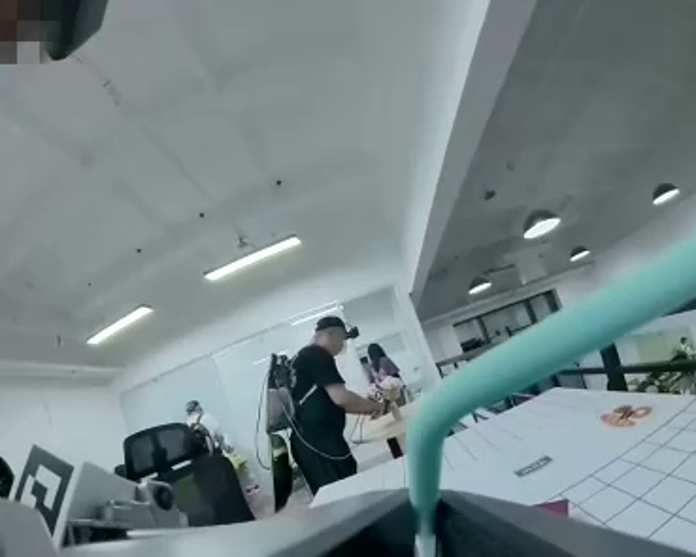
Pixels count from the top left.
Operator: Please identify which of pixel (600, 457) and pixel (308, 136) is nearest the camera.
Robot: pixel (600, 457)
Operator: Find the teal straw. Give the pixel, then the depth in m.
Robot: (572, 320), 0.05 metres
